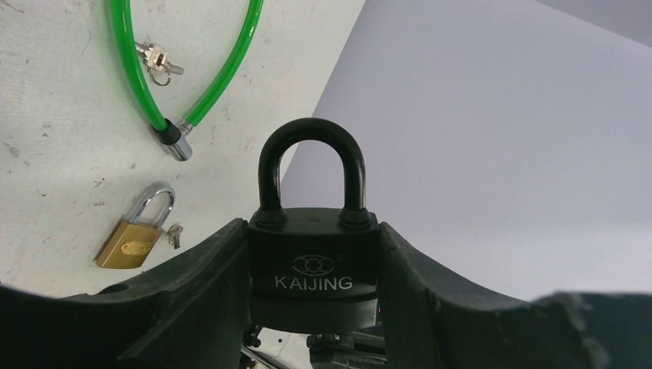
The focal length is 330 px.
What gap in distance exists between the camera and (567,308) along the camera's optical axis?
0.108ft

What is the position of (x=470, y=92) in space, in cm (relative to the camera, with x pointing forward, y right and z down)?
(74.2, 32.7, -21.5)

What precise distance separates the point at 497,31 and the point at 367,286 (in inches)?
30.87

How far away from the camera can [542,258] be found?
747 millimetres

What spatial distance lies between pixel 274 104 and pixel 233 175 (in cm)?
13.3

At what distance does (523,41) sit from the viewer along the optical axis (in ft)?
2.327

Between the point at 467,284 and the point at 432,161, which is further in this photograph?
the point at 432,161

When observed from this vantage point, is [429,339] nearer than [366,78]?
Yes

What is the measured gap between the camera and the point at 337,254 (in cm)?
12.7

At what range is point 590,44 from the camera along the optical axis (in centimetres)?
68.4

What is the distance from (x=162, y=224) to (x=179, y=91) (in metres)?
0.162

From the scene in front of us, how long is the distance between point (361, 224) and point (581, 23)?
84.0cm

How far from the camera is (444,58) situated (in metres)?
0.746

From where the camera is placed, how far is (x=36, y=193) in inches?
9.52

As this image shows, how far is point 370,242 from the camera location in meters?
0.127

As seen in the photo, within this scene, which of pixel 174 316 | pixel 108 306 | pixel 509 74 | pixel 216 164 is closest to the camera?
pixel 108 306

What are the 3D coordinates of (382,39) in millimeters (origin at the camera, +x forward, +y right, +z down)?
(768, 135, -345)

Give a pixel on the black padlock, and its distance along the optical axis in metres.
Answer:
(312, 265), 0.128 metres
